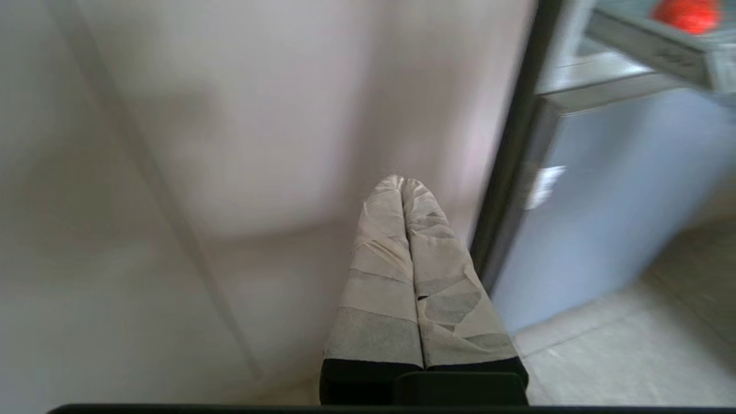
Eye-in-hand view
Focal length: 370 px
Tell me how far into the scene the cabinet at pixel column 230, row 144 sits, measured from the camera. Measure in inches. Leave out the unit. 18.2
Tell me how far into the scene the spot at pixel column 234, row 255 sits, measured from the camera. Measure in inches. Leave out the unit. 23.2
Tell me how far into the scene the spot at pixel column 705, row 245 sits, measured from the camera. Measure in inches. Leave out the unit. 53.9
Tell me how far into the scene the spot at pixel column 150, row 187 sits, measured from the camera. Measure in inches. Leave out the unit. 18.0
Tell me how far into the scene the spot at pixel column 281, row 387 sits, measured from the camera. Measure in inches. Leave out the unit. 39.1
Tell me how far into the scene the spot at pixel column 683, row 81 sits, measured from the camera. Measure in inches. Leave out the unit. 18.0
